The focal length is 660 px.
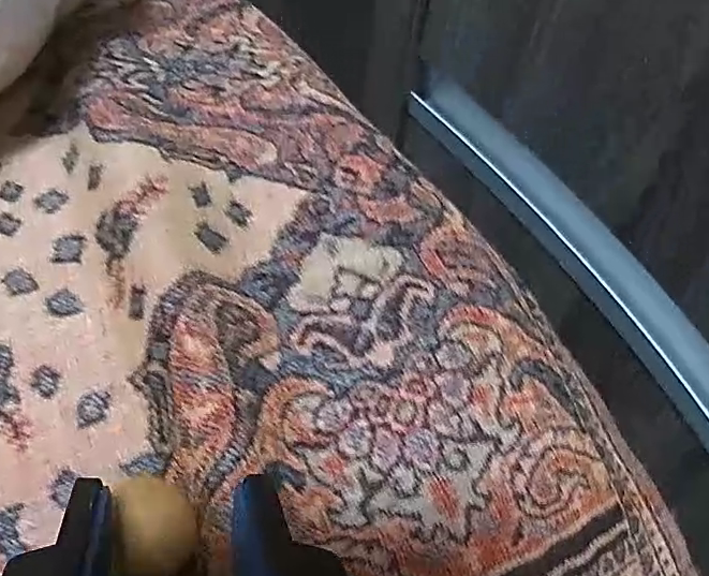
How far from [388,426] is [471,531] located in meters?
0.033

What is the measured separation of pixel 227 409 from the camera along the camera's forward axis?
13.8 centimetres

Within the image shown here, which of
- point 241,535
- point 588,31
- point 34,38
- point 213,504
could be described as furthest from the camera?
point 588,31

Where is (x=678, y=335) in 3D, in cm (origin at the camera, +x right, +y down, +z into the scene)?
(14.6, 1.8, 26.9)

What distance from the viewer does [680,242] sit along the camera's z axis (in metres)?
0.250

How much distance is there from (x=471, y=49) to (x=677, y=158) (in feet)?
0.379

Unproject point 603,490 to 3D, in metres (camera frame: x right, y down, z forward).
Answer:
(0.068, 0.051, 0.161)

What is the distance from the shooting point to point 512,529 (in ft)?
0.486

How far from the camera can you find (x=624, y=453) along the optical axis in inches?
6.90

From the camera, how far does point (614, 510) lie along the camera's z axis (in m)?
0.159

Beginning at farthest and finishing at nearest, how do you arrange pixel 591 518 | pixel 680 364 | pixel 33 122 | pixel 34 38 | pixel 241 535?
pixel 680 364 → pixel 33 122 → pixel 34 38 → pixel 591 518 → pixel 241 535

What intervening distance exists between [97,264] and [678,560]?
0.184 meters

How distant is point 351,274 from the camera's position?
185 millimetres

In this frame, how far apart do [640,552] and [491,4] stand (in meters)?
0.227

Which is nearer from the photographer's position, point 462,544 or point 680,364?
point 462,544

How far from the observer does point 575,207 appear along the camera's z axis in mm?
295

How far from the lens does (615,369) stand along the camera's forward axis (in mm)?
305

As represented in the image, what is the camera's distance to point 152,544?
4.06 inches

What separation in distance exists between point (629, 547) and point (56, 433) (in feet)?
0.491

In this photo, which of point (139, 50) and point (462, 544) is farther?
point (139, 50)

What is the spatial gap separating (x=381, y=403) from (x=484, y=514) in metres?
0.038

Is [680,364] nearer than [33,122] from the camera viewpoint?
No

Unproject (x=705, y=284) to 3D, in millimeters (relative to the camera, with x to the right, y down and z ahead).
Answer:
(147, -3, 246)
